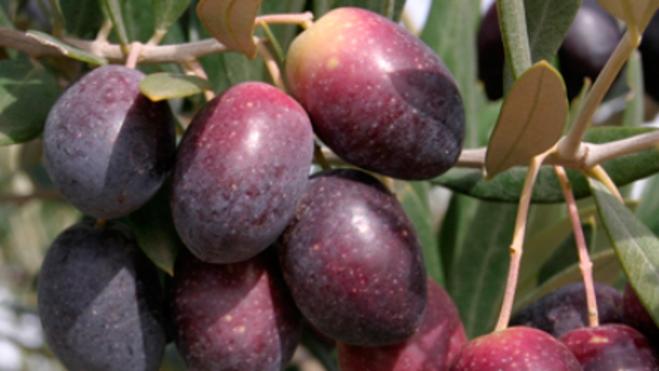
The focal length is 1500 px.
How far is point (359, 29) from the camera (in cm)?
19.8
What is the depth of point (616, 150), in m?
0.20
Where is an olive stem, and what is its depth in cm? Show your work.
Location: (518, 244)
Edge pixels: (497, 332), (538, 155)
Size in pixels = √((538 - 497)² + (332 - 155)²) = 182 px
Actual size ≈ 2.4 cm
Depth = focal length × actual size / size in pixels = 1500 × 2.4 / 182 = 19.8 cm
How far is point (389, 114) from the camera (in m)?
0.19
